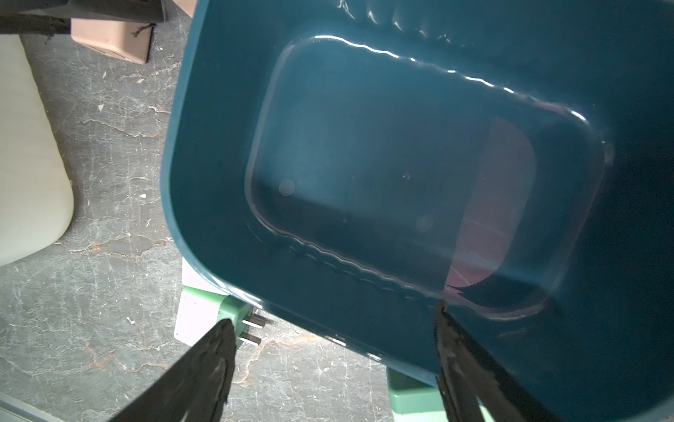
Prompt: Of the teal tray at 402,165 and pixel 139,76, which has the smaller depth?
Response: Should be the teal tray at 402,165.

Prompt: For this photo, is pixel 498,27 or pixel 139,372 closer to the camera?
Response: Pixel 498,27, I think.

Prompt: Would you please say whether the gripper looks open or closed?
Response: It looks open.

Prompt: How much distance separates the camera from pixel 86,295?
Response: Depth: 21.2 cm.

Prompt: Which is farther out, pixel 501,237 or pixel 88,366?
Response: Pixel 88,366 is the farther one.

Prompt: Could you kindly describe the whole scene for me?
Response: A deep, empty-looking teal tray with rounded corners fills much of the view, with dark gripper fingers at the bottom edge. Green and white items, one with metal prongs like a plug, are partly visible beside and under the tray. A pale rounded object and a pinkish block with a dark part sit toward the left and upper left on a cracked grey surface.

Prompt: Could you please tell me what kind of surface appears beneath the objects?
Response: The objects are on a grey, stone-like surface with fine cracks and brownish marks.

